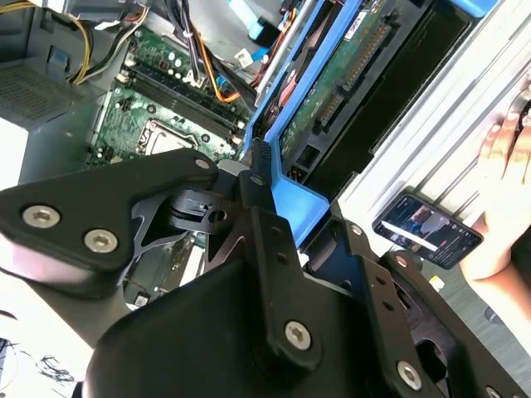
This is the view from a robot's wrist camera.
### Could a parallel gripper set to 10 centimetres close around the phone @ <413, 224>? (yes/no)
Yes.

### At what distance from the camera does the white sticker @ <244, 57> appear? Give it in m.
0.340 metres.

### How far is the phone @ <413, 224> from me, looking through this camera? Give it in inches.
19.0 inches.

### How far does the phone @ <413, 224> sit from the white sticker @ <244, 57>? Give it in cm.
33.6 centimetres.

